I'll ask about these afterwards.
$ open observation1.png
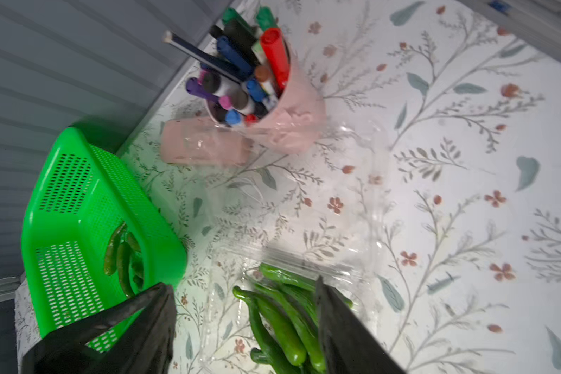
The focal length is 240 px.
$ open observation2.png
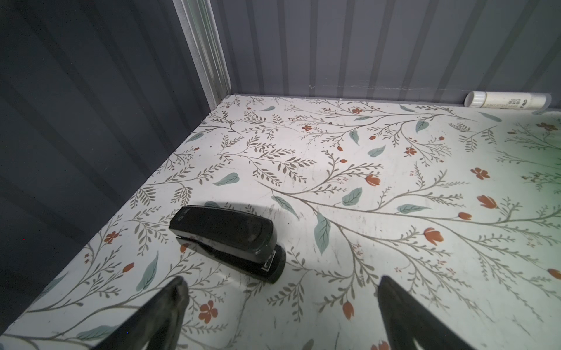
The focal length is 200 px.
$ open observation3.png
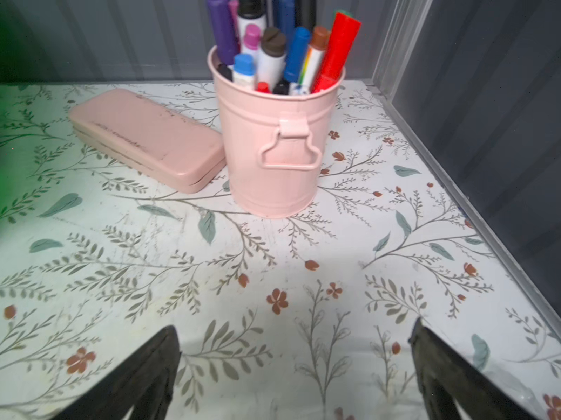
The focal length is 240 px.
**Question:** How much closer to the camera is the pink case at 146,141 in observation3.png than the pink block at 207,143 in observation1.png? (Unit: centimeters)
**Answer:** 11.4

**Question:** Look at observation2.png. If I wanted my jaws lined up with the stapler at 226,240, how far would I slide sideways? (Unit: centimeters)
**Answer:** 4.1 to the left

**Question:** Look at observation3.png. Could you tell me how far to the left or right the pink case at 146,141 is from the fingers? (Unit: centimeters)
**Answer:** 14.8 to the left

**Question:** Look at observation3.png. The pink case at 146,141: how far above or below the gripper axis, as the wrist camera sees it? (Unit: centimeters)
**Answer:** 3.8 up

